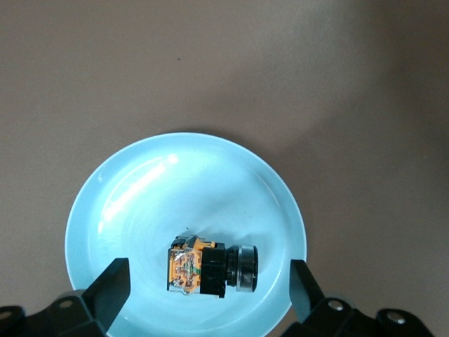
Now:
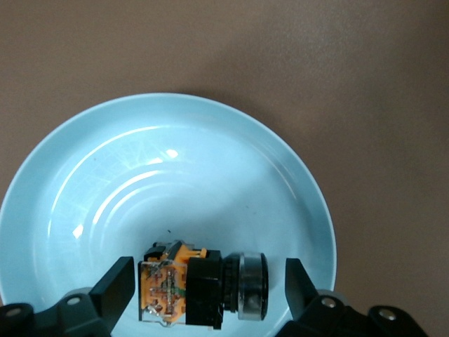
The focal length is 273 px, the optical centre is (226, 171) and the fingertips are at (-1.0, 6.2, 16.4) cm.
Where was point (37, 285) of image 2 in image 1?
[89, 264]
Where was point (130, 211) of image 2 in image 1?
[159, 213]
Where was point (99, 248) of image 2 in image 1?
[135, 239]
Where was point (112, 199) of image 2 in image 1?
[146, 204]
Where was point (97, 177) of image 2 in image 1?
[136, 188]
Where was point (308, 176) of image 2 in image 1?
[288, 192]
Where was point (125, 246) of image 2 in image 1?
[155, 238]
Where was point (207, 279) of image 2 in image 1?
[216, 262]
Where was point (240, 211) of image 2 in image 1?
[238, 215]
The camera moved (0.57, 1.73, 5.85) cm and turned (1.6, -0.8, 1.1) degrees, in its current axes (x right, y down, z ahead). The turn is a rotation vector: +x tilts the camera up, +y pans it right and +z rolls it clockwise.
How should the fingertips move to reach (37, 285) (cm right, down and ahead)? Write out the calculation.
Match in image 1: (89, 264)
Lens distortion: small
With the camera's turn undone = (89, 264) rotated by (-1.6, 0.8, -1.1) degrees = (94, 275)
Shift in x = 94 - 37 = 57 px
Pixels from centre = 94 - 226 = -132 px
Depth = (focal length · move right - pixels from centre · move ahead) / shift = (273 · 0.57 - (-132) · 5.85) / 57 = (155.61 - (-772.2)) / 57 = 927.81 / 57 = 16.3 cm
Right of the camera = (x - centre x) · depth / focal length = (37 - 226) · 16.3 / 273 = -11.3 cm
Down from the camera = (y - centre y) · depth / focal length = (285 - 171) · 16.3 / 273 = 6.8 cm
Offset = (right, down, depth) - fingertips = (-11.3, 6.8, 16.3) - (-1.0, 6.2, 16.4) = (-10.3, 0.6, -0.1) cm
Would closing now pinch that exact spot? no
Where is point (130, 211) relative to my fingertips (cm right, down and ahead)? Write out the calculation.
Match in image 1: (159, 213)
Lens distortion: small
With the camera's turn undone = (159, 213) rotated by (-1.6, 0.8, -1.1) degrees = (164, 222)
Shift in x = 164 - 130 = 34 px
Pixels from centre = 164 - 226 = -62 px
Depth = (focal length · move right - pixels from centre · move ahead) / shift = (273 · 0.57 - (-62) · 5.85) / 34 = (155.61 - (-362.7)) / 34 = 518.31 / 34 = 15.2 cm
Right of the camera = (x - centre x) · depth / focal length = (130 - 226) · 15.2 / 273 = -5.3 cm
Down from the camera = (y - centre y) · depth / focal length = (211 - 171) · 15.2 / 273 = 2.2 cm
Offset = (right, down, depth) - fingertips = (-5.3, 2.2, 15.2) - (-1.0, 6.2, 16.4) = (-4.3, -4.0, -1.2) cm
Would closing now pinch that exact spot? no
